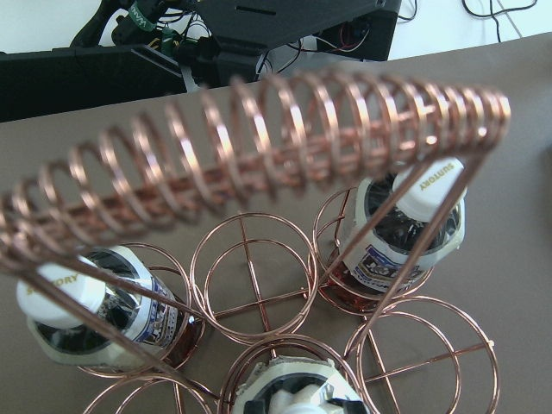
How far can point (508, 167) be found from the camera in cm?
43.4

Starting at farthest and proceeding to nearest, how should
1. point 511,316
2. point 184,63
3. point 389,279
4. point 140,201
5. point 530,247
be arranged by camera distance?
point 184,63 → point 530,247 → point 511,316 → point 389,279 → point 140,201

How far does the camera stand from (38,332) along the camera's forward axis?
192 millimetres

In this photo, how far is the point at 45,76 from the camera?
0.455 meters

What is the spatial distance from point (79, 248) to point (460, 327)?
0.374m

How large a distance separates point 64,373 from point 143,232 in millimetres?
354

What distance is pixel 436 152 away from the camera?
0.238 feet

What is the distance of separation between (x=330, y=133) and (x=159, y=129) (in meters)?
0.419

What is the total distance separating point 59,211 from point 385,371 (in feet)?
1.131

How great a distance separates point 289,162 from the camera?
6.6cm

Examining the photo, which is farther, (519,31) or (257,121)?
(519,31)

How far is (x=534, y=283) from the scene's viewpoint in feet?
1.251

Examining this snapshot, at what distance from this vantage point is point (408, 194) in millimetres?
183

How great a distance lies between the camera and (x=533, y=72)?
1.602 feet

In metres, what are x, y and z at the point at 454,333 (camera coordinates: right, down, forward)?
(0.161, 0.112, 0.363)

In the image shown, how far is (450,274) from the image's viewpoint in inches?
15.16

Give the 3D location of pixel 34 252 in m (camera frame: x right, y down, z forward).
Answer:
(-0.039, 0.007, 0.064)

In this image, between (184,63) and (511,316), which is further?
(184,63)

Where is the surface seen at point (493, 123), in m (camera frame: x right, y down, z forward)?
(0.039, -0.015, 0.072)

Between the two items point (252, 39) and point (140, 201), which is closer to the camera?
point (140, 201)

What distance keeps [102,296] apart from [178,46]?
0.468 m

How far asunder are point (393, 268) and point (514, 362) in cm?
21.7

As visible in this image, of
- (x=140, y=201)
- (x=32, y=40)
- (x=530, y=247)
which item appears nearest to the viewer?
(x=140, y=201)
